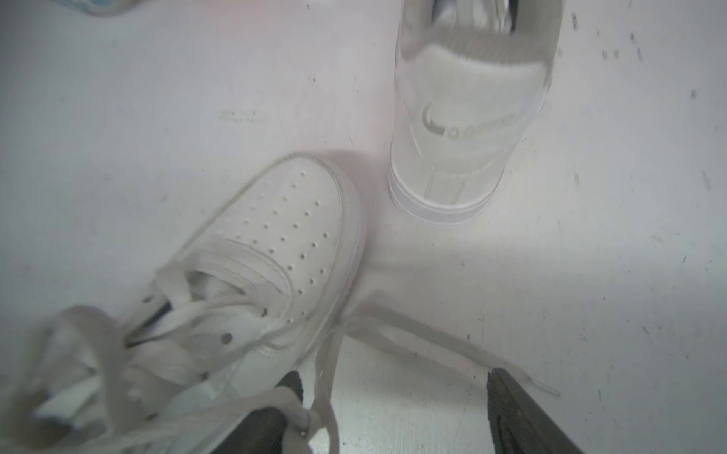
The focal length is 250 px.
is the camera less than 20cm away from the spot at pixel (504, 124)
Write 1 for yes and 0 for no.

1

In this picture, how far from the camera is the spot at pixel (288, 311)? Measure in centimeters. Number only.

11.3

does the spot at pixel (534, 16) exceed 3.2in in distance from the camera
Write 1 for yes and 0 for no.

1

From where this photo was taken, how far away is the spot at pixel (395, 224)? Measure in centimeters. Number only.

18.6

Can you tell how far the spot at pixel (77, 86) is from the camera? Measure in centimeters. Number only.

23.2

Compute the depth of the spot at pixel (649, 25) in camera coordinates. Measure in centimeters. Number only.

23.8

